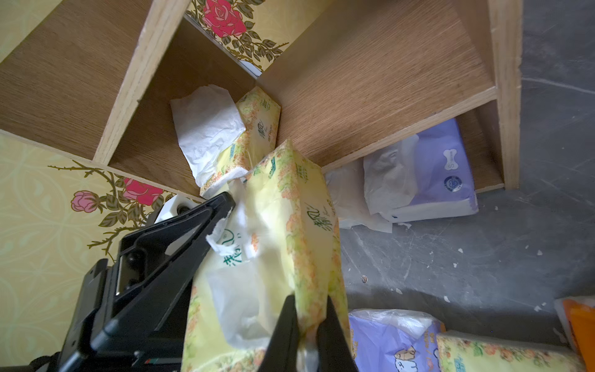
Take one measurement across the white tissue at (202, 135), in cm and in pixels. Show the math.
True span ≈ 8.6 cm
Opposite edges: (179, 146), (241, 118)
Apparent span = √((241 − 179)² + (146 − 118)²) = 68 px
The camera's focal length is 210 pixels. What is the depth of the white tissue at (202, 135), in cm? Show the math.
Depth = focal length × true span ÷ apparent span = 210 × 8.6 ÷ 68 = 26.6 cm
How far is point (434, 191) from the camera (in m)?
0.216
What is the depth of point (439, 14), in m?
0.178
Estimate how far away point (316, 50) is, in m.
0.296
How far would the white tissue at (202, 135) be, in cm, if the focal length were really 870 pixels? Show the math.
Depth = focal length × true span ÷ apparent span = 870 × 8.6 ÷ 68 = 110.0 cm
